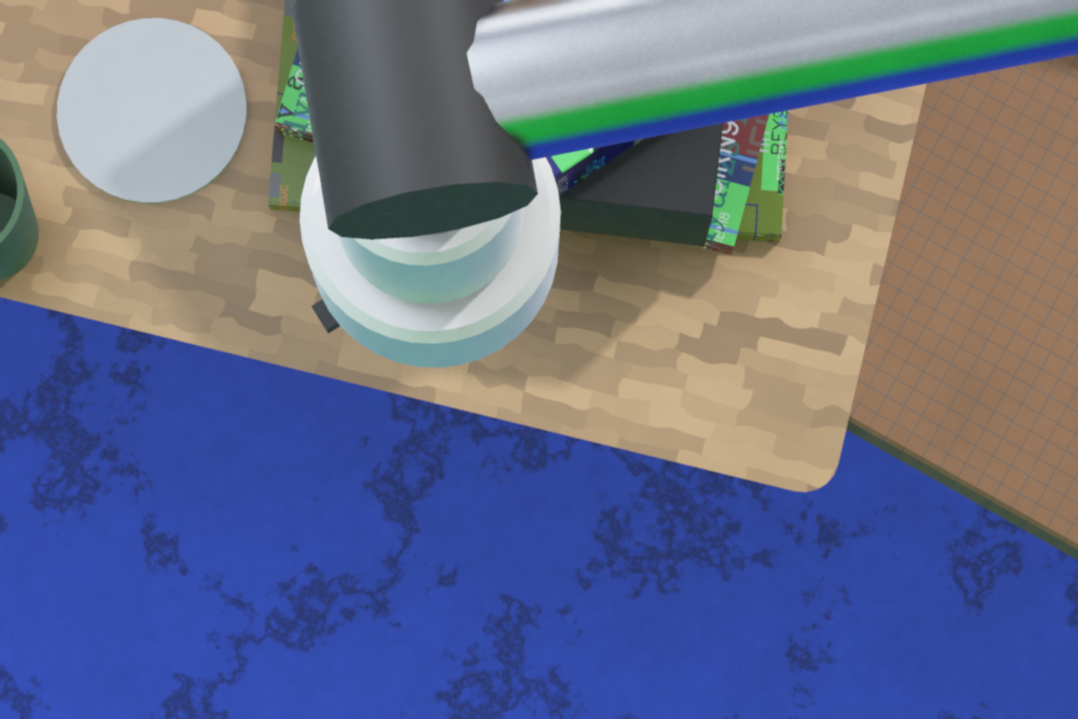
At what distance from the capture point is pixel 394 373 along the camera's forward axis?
4.423ft

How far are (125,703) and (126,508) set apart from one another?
142 millimetres

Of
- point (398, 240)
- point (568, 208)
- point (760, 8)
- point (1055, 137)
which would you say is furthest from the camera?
point (1055, 137)

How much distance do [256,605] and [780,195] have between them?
825mm

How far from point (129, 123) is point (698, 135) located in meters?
0.286

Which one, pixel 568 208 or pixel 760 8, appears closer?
pixel 760 8

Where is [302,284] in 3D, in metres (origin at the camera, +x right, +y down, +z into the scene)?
(-0.113, -0.036, 1.356)

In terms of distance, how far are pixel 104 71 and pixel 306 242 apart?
519 mm

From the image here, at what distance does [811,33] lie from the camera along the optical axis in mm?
717

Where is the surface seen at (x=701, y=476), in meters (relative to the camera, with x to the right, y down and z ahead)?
(0.119, 0.085, 2.077)

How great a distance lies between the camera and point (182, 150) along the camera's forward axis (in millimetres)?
1362

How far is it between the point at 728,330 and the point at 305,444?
2.560 feet

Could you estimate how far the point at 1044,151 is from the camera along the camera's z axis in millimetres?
1366

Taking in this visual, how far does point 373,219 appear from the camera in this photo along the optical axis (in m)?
0.737

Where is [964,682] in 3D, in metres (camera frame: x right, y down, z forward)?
(0.308, 0.234, 2.052)

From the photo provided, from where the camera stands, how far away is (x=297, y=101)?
133.9 centimetres

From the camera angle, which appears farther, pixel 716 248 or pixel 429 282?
pixel 716 248

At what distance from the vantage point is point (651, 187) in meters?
1.263

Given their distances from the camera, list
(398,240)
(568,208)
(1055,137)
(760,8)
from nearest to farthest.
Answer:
(760,8) < (398,240) < (568,208) < (1055,137)

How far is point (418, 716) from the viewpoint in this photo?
204.9cm

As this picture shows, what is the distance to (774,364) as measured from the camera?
1348 millimetres

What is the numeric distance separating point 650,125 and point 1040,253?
66.1 centimetres
